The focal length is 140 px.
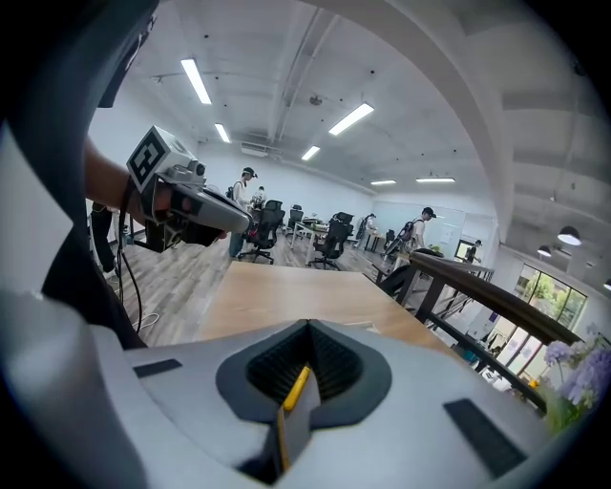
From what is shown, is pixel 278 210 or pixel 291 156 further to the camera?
pixel 291 156

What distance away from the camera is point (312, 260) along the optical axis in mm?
3225

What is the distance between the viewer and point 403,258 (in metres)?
2.051

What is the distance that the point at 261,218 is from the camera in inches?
90.12

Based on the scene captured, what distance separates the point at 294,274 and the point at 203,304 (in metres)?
1.269

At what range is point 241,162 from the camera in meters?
4.577

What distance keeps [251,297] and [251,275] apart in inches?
6.53

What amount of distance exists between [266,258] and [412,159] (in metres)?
5.289

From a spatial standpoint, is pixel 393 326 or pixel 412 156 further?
pixel 412 156

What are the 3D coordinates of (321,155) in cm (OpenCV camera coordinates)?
(56.9, -368.6, 507.2)

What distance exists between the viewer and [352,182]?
18.687ft

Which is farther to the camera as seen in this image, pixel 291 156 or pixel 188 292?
pixel 291 156

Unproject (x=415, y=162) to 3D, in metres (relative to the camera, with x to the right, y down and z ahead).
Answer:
(3.638, -2.875, 3.711)

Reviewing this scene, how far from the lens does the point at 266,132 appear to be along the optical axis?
3.823 m

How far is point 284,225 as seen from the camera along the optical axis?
5.348m

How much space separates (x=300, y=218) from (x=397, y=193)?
4.418m

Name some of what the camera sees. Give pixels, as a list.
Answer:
- screwdriver [298, 386]

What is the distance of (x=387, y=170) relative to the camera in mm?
4940
